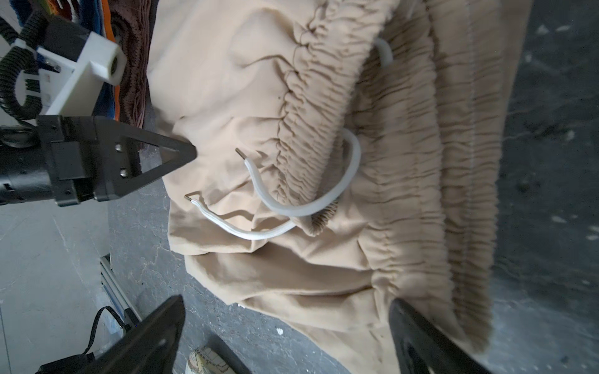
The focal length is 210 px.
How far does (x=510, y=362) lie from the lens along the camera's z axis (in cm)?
10.3

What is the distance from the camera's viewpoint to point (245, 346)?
22.7 cm

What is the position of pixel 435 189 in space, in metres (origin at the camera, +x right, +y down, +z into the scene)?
(0.063, 0.001, 0.090)

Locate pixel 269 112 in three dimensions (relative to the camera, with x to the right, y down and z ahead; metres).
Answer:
(-0.011, -0.042, 0.126)

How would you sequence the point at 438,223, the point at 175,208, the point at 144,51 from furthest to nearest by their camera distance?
the point at 144,51 → the point at 175,208 → the point at 438,223

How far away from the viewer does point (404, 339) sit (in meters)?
0.08

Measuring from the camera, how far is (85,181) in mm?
166

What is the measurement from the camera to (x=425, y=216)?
3.57 inches

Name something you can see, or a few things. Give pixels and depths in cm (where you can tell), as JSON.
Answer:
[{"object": "white drawstring", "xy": [311, 210]}, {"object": "gathered waistband", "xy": [405, 162], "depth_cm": 9.5}]

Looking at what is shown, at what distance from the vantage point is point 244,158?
13.4 cm

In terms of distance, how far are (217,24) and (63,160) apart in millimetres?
144

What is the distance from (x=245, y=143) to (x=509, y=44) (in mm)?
134

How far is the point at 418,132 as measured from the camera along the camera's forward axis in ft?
0.30

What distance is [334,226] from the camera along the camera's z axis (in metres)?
0.12

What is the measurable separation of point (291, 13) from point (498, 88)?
0.10 m

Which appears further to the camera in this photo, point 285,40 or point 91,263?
point 91,263

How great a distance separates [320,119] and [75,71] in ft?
0.74

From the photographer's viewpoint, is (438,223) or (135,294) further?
(135,294)
